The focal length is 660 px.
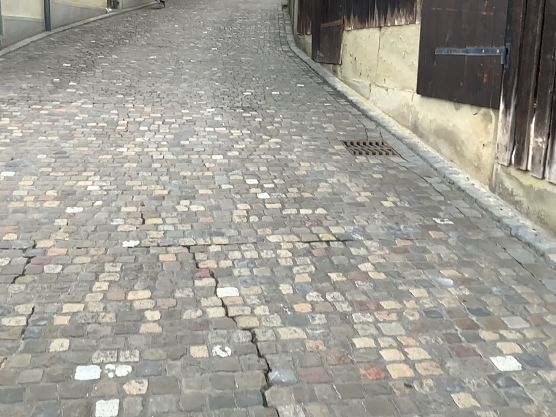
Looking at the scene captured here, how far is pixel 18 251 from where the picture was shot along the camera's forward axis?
3.31 m

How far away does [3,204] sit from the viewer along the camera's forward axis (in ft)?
12.9

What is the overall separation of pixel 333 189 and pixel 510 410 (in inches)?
93.4

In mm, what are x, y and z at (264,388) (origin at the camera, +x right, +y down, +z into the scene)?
(-49, 633, 2376)

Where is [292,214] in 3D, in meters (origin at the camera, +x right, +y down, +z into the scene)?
(0.09, 0.03, 4.07)

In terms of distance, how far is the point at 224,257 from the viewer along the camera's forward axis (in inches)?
135

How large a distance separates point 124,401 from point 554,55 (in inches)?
114

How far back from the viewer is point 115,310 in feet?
9.27

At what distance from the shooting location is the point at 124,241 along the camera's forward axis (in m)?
3.53

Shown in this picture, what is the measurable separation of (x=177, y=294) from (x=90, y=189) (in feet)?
5.27

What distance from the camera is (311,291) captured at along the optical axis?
3.10 m

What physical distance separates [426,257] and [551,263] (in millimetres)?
634

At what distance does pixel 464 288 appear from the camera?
3.21 m

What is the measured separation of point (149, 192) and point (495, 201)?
88.4 inches

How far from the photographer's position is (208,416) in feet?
7.25

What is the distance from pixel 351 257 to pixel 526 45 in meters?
1.69

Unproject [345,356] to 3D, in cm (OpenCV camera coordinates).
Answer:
(26, 57, 259)

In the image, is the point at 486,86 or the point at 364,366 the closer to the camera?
the point at 364,366

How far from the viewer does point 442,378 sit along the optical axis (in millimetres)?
2499
